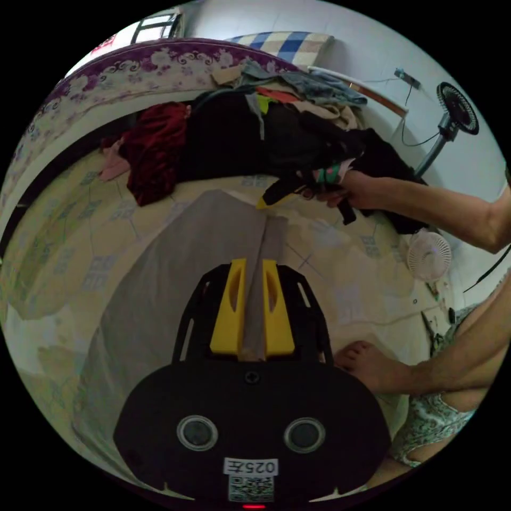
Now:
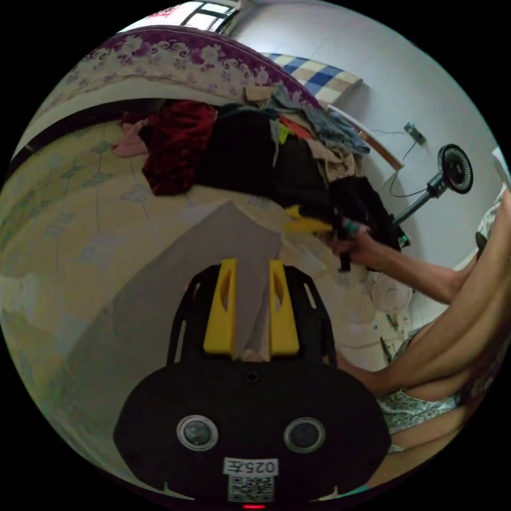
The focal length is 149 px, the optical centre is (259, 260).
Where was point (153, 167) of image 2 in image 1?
[135, 180]
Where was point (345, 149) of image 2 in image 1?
[339, 103]
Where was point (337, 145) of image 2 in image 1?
[328, 100]
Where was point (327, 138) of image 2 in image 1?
[315, 96]
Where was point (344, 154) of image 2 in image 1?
[340, 108]
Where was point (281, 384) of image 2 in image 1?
on the gripper
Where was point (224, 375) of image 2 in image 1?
on the gripper
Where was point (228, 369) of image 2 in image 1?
on the gripper
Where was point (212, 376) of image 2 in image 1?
on the gripper
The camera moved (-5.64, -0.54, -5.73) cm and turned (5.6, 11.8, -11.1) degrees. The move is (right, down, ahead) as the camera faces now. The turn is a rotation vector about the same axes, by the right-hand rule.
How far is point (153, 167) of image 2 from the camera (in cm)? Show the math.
Match in image 1: (135, 180)
Lens distortion: too large to triangulate
Depth by eye ≈ 29.6 cm
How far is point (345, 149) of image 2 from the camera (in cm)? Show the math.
Match in image 1: (339, 103)
Lens distortion: too large to triangulate
Depth by eye ≈ 53.3 cm
